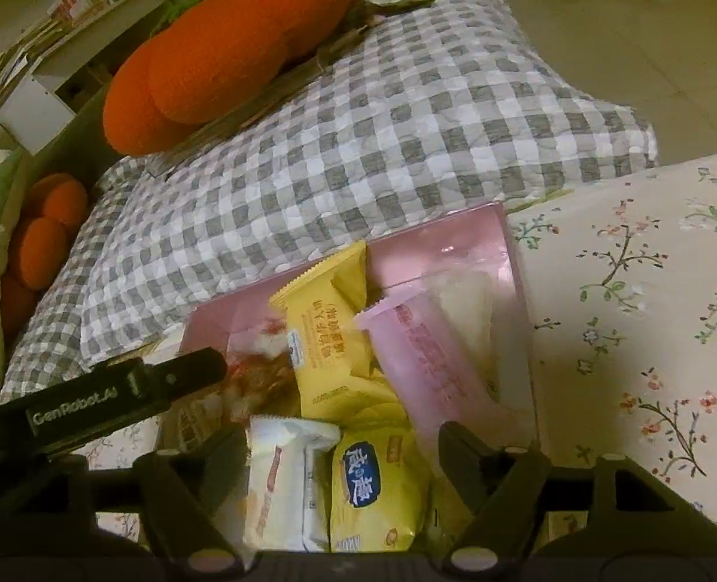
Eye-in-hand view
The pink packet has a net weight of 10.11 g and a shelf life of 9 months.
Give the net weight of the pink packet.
10.11 g
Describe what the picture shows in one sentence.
A gripper is held over an open pink box of wrapped snacks on a floral cloth, with a grey and white checked pillow and orange plush objects behind it.
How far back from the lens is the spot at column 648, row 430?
Approximately 0.176 m
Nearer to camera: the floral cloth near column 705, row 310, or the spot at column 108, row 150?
The floral cloth near column 705, row 310
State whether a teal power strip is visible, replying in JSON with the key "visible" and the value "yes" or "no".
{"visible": "no"}
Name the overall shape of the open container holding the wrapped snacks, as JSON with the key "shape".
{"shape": "rectangular"}
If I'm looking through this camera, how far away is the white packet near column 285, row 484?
Approximately 0.226 m
